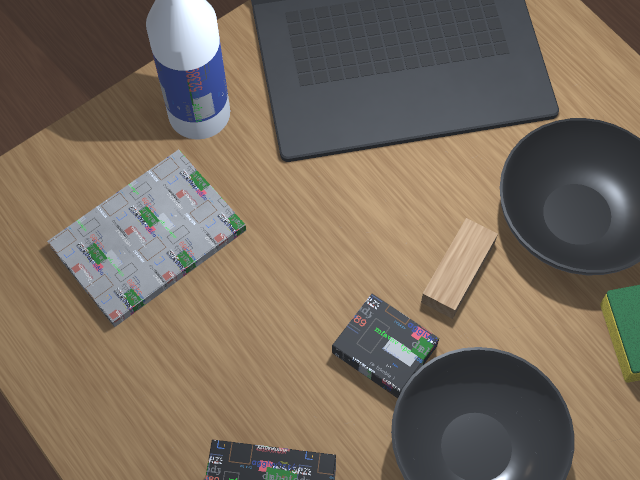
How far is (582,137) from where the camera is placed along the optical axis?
1.333 meters

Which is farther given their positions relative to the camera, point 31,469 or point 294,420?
point 31,469

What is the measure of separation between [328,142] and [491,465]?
0.424 m

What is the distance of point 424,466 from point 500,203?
0.331 meters

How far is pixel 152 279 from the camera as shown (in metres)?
1.279

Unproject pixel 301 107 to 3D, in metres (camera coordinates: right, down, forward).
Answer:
(-0.022, -0.161, 1.377)

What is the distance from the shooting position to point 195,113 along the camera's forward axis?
131.9cm

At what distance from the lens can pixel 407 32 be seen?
4.662 feet

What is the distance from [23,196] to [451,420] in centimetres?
56.3

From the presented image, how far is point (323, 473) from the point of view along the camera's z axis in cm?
112.3

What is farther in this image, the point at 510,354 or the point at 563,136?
the point at 563,136

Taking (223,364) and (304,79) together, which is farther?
(304,79)

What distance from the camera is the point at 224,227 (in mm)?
1305

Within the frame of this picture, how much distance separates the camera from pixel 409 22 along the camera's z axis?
1.428 metres

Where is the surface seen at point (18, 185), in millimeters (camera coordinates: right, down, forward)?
(-358, -65, 1349)

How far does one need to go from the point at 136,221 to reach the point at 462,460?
456 millimetres

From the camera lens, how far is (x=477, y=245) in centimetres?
128.2
